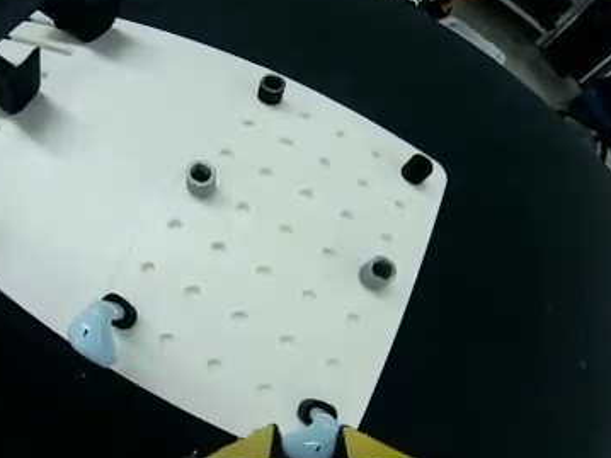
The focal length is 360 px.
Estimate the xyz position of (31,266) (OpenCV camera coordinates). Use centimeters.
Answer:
(-11.2, 1.0, 11.6)

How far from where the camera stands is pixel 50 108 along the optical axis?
144 mm

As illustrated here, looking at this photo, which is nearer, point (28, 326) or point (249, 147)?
point (28, 326)

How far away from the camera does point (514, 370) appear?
0.16 m

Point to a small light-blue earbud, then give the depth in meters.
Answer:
(307,450), 0.089 meters

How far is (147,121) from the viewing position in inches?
5.98

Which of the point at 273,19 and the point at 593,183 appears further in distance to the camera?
the point at 593,183

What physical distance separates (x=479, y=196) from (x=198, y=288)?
16.3 cm

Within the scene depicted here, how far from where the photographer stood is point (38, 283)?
4.50 inches

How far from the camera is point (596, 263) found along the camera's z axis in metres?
0.21

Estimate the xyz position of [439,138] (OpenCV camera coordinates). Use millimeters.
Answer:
(81, -58, 205)

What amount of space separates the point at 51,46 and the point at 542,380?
35.4cm

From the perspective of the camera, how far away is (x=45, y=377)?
0.349ft

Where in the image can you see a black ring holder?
(312, 411)

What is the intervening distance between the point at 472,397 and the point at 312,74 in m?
0.20

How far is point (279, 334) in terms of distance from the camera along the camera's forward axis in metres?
0.13

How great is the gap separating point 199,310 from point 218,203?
4.5 centimetres

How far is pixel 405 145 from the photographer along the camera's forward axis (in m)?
0.18

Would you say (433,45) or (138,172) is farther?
(433,45)
